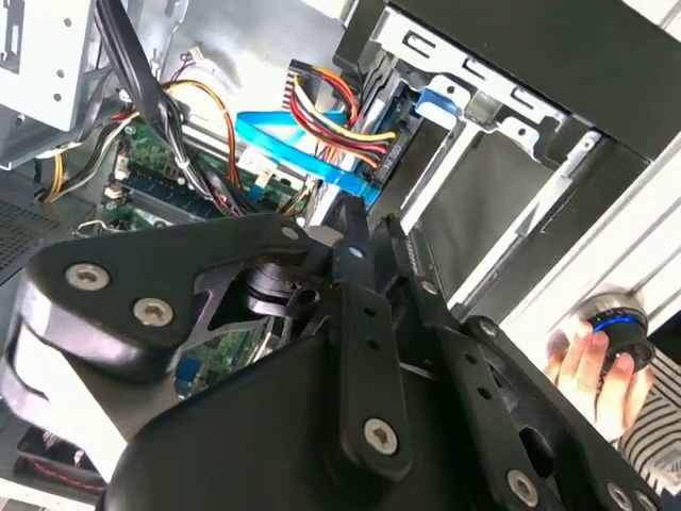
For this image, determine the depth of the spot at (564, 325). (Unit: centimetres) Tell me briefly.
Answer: Roughly 43.1 cm from the viewpoint.
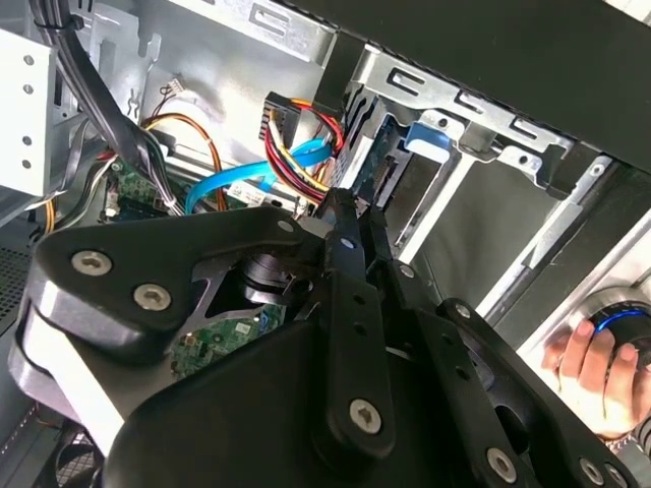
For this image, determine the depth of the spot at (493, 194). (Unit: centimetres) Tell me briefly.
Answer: Roughly 24.3 cm from the viewpoint.
